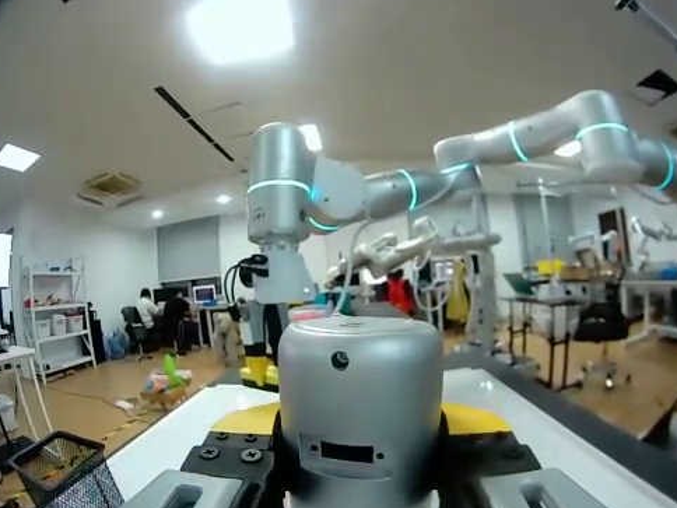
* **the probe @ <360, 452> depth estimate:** 6.5 centimeters
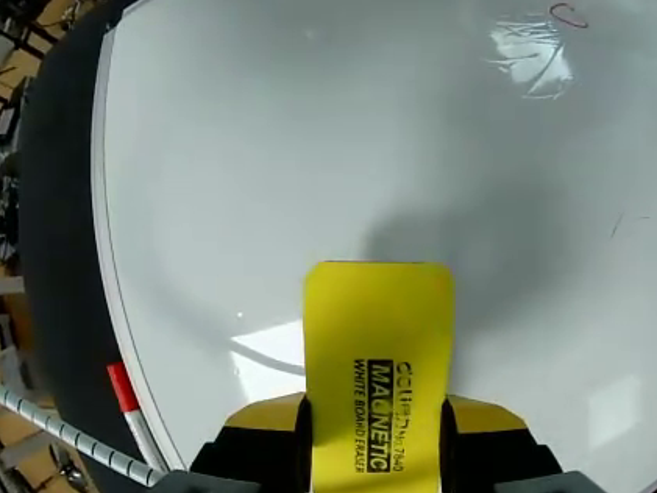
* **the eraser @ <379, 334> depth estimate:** 9.2 centimeters
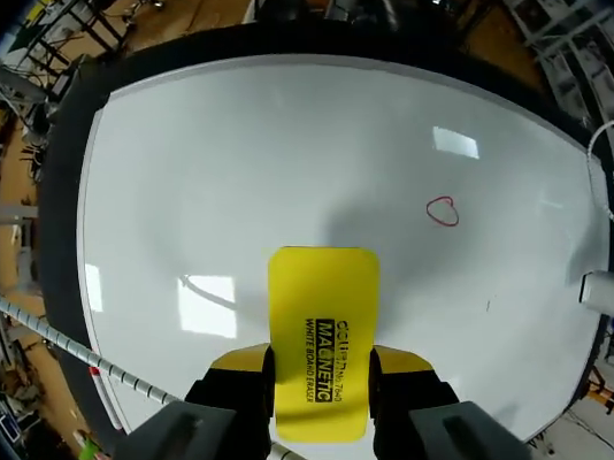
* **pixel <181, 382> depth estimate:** 18.4 centimeters
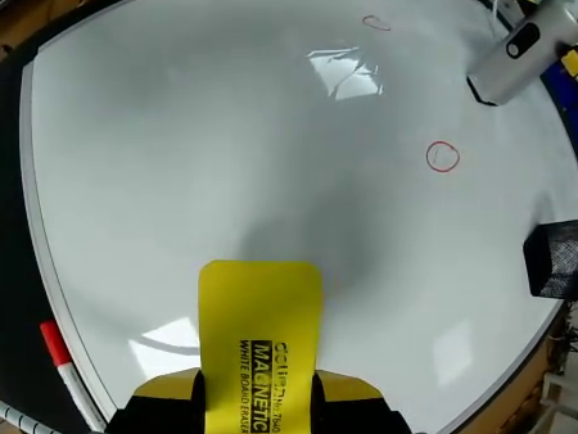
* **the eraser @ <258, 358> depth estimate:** 8.9 centimeters
